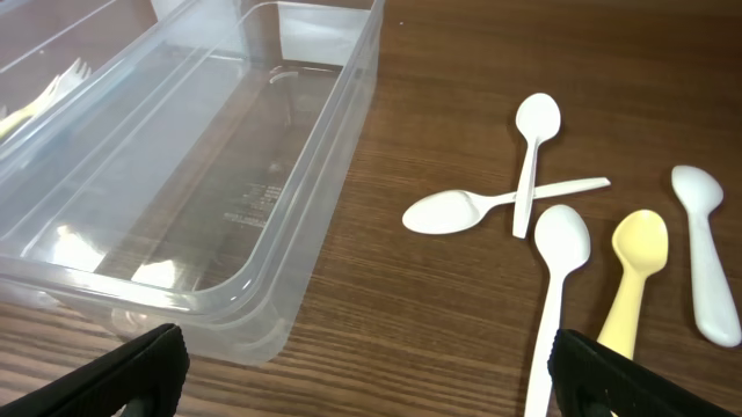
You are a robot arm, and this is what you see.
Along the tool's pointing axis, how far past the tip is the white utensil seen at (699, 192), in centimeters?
18.4
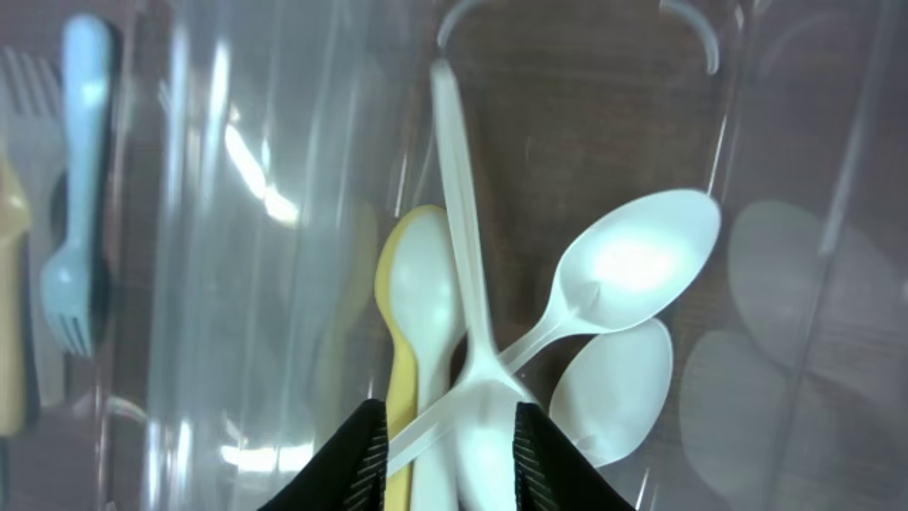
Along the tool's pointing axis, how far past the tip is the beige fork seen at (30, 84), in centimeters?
15.8
